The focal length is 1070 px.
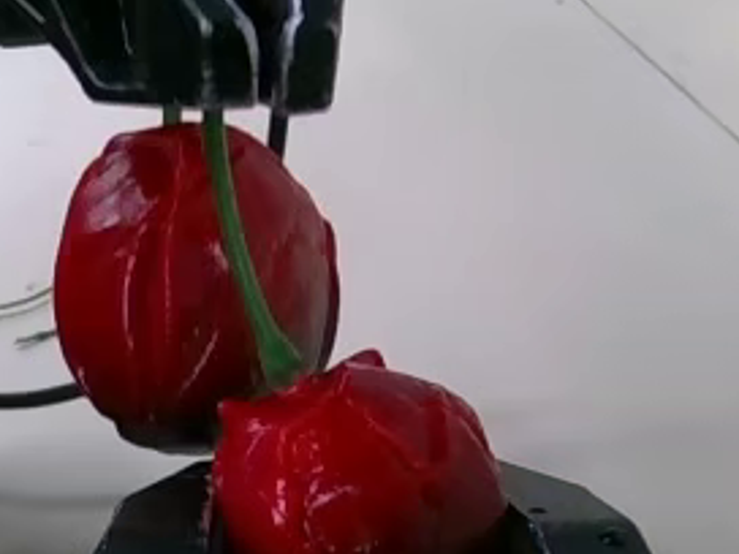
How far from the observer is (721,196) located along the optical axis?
0.417 meters

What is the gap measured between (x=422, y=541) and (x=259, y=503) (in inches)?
0.46

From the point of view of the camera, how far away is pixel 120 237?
0.089 m

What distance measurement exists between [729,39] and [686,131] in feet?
0.233

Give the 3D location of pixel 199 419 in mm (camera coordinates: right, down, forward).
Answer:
(-14, 12, 88)

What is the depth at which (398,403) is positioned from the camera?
0.077 meters

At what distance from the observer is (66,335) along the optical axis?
9.3 cm

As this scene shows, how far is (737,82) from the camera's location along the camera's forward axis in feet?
1.544

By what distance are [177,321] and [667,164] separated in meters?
0.375

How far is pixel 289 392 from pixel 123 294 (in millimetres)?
18

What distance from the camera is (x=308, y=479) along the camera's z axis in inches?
2.84

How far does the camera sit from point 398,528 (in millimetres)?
72

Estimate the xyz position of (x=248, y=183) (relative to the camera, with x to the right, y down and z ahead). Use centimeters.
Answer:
(-1.1, -0.8, 9.3)

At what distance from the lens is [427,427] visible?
0.251ft

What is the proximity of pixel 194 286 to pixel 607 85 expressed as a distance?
41.5cm

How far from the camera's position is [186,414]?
0.288 ft

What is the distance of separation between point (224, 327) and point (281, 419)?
0.045 feet

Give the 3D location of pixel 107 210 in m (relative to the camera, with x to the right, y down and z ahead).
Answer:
(-0.023, -0.006, 0.091)
